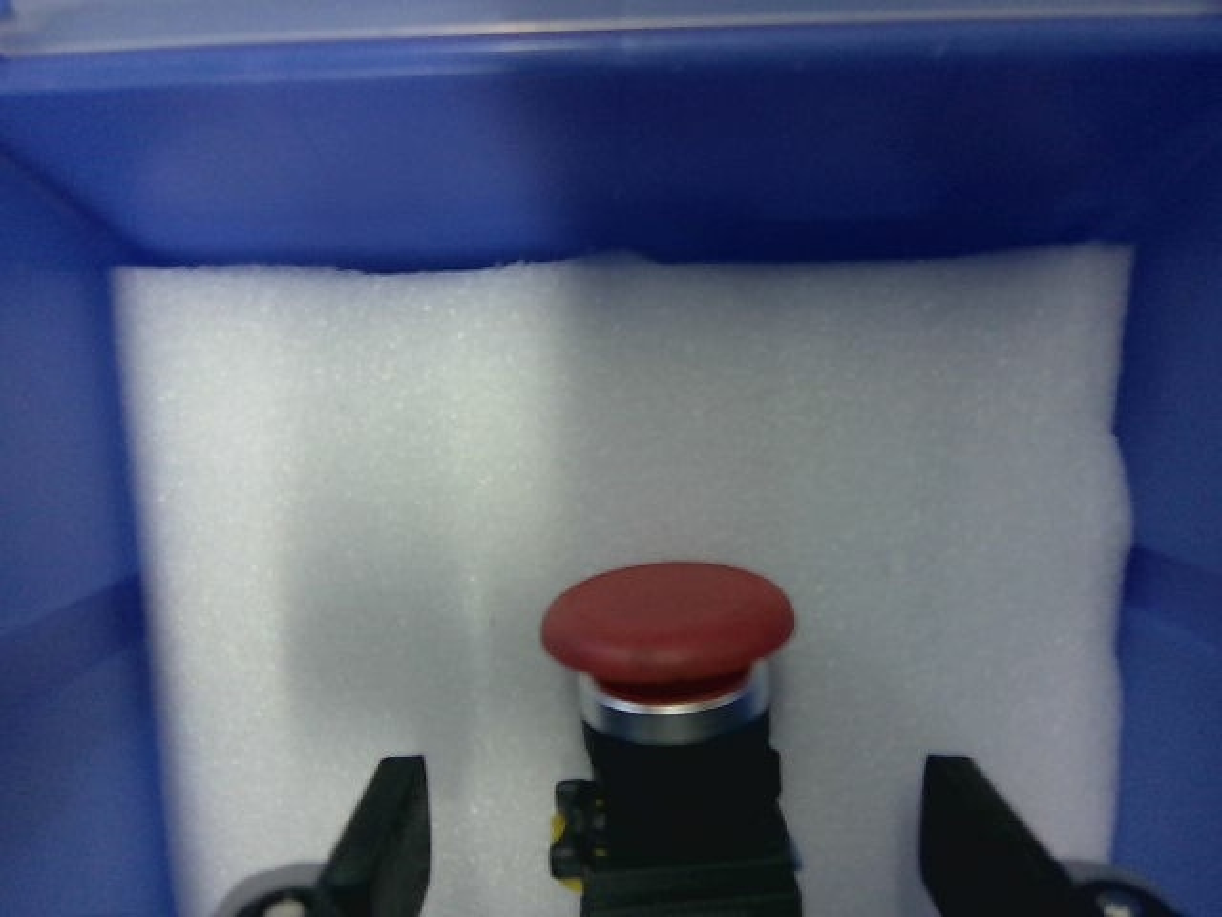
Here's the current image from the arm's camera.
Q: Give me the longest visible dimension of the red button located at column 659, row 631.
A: About 1.4 in
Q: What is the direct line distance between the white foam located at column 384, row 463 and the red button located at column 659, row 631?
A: About 2.4 in
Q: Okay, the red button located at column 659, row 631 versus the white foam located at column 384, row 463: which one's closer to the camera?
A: The red button
